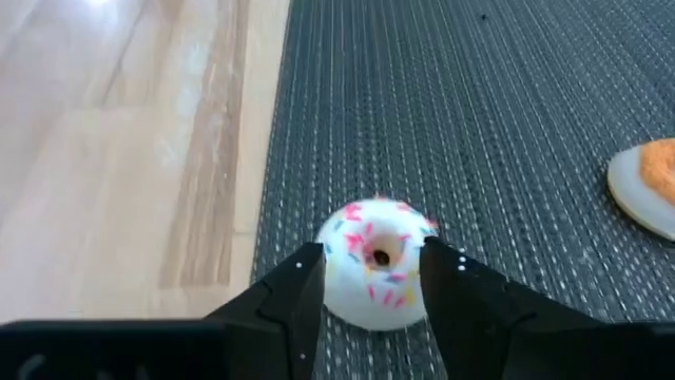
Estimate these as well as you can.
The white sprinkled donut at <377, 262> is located 0.016 metres from the end effector's fingertips.
